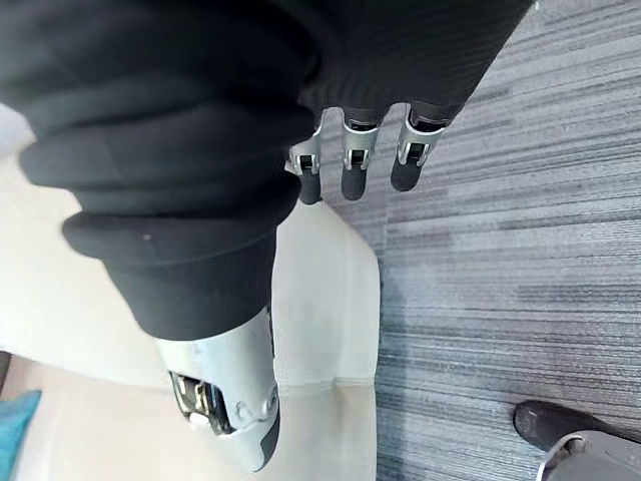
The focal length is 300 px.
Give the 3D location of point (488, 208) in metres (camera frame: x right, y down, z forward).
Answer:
(0.307, -0.075, 0.528)

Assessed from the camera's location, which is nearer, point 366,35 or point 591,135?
point 366,35

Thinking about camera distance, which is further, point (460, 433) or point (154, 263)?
point (460, 433)

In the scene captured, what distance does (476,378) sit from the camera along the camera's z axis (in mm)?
487

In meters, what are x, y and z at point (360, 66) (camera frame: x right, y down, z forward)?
(0.009, -0.035, 0.058)

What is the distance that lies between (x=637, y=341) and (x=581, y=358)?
7.2 cm

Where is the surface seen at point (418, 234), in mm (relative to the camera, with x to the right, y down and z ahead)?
(201, -32, 575)

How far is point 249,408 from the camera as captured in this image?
7.4cm

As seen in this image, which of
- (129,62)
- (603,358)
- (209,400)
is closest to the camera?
(129,62)

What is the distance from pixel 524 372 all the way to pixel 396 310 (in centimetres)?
21.1

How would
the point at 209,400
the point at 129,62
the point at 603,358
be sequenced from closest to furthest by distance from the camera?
the point at 129,62 → the point at 209,400 → the point at 603,358

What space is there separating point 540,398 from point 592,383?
70 mm

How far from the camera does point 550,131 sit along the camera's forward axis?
0.511m

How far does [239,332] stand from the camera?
0.067 m

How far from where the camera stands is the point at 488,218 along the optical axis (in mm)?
525

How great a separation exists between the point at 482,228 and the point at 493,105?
241 mm

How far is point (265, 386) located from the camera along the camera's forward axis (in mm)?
77

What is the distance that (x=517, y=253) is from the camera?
494 mm

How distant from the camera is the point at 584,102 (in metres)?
0.497

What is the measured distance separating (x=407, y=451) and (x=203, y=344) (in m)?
0.579

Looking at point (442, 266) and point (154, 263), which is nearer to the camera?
point (154, 263)

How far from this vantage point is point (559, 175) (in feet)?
1.608

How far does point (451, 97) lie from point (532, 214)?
53.5 centimetres
